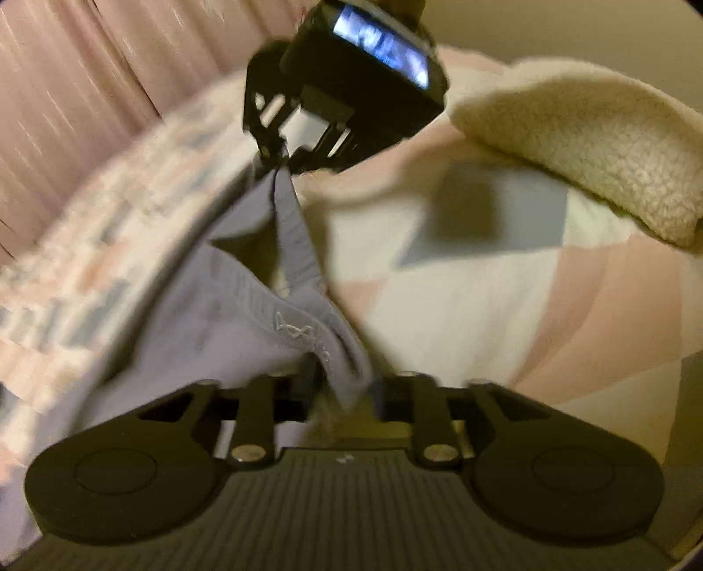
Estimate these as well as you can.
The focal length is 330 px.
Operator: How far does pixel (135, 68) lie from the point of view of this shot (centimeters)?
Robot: It's 111.0 cm away.
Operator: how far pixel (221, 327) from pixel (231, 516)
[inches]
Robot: I get 9.1 in.
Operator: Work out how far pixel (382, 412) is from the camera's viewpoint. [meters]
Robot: The camera is 0.096 m from pixel (382, 412).
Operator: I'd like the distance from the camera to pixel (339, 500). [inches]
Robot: 1.9 in, roughly.
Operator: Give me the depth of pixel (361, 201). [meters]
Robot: 0.320 m from the camera.
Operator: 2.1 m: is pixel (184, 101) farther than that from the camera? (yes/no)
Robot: No
